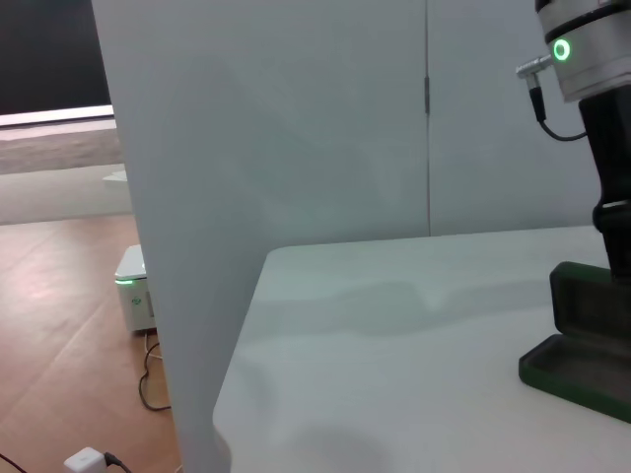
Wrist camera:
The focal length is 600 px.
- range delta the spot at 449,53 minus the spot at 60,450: -944 mm.
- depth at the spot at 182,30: 675 mm.
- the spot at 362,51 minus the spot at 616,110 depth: 319 mm.
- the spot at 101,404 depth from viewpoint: 1820 mm.
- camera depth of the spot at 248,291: 785 mm.
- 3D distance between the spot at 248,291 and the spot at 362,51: 333 mm.
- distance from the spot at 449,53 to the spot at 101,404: 1566 mm.
